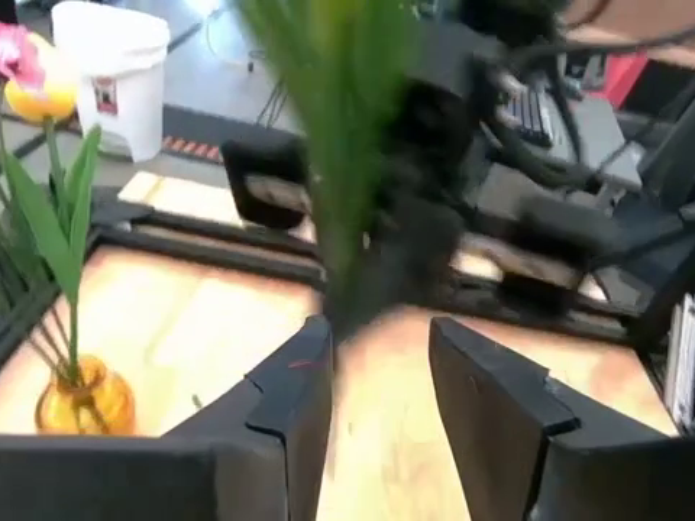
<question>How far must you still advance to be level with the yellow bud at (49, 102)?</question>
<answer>17.0cm</answer>
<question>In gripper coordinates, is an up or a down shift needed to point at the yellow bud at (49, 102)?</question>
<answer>up</answer>
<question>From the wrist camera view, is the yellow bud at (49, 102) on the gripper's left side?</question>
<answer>yep</answer>
